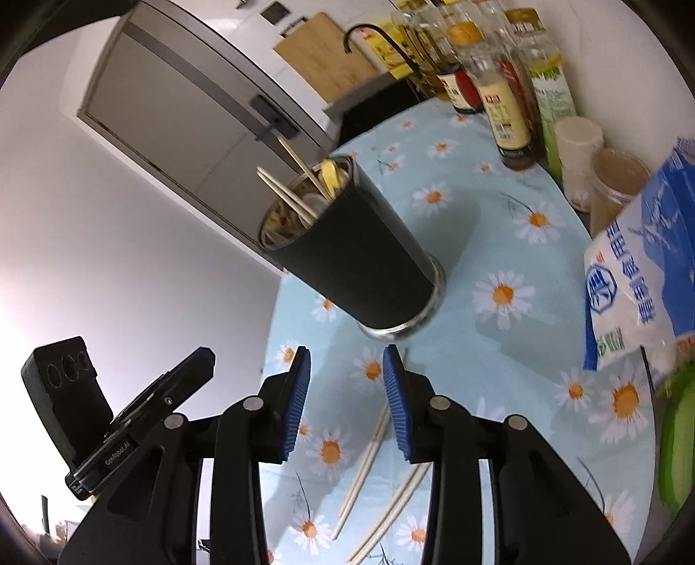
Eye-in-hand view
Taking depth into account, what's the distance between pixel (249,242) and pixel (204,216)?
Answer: 0.36 m
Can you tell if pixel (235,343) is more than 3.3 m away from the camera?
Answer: no
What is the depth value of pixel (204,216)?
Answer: 1.49 m
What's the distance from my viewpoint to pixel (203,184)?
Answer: 1.31 m
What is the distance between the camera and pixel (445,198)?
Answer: 0.33 m
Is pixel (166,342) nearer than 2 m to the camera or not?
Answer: yes
